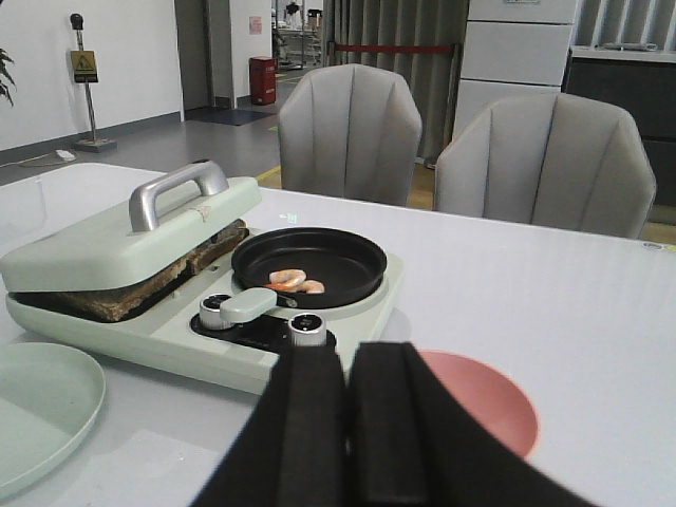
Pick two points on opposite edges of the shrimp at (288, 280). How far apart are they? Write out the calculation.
True size: about 3.6 cm
Edges: (270, 280), (304, 280)
Size in the image = 304 - 270 = 34 px
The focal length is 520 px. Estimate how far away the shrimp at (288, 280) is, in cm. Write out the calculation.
Depth = focal length * true size / size in the image = 520 * 3.6 / 34 = 55.1 cm
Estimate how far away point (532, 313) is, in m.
0.610
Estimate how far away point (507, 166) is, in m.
1.287
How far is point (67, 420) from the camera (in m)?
0.421
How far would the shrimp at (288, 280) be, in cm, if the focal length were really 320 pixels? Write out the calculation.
Depth = focal length * true size / size in the image = 320 * 3.6 / 34 = 33.9 cm
